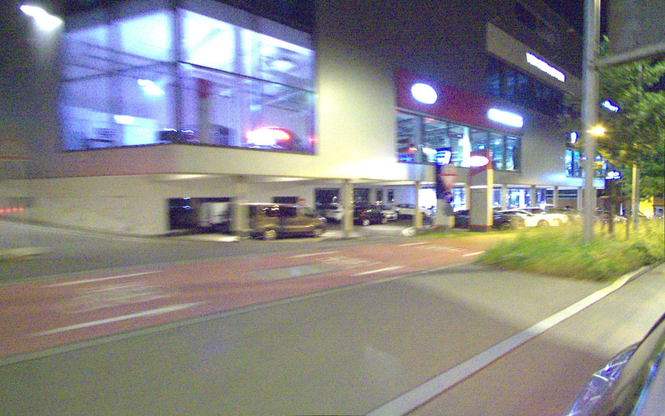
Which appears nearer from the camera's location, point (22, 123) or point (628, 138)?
point (628, 138)

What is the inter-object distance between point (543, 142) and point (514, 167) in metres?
6.42

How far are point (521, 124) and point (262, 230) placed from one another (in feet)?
78.6

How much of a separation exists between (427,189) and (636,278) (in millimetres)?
37461

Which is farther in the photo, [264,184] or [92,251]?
[264,184]

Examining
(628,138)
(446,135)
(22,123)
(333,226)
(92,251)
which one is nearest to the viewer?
(92,251)

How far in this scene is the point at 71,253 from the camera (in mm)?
8473

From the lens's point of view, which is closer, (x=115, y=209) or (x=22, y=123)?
(x=22, y=123)

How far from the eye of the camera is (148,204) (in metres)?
21.6

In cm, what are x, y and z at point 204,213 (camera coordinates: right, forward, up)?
(-802, 2228, -55)

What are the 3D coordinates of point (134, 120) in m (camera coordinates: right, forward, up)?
(-17.84, 31.79, 7.40)

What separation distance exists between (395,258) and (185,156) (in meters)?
8.51

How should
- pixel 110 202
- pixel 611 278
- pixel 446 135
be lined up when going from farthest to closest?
pixel 446 135 → pixel 110 202 → pixel 611 278

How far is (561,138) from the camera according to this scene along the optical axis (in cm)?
3549

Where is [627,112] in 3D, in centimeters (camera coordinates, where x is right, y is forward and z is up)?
(1001, 1152, 296)

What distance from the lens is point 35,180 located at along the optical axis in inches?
701

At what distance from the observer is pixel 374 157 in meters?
18.5

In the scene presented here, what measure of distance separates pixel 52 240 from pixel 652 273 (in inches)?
645

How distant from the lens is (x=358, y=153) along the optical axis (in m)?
17.8

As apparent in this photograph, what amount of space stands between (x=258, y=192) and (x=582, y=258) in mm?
22451

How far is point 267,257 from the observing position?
318 inches

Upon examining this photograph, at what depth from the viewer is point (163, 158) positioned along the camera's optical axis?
12.5m

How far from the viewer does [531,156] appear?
30866 mm
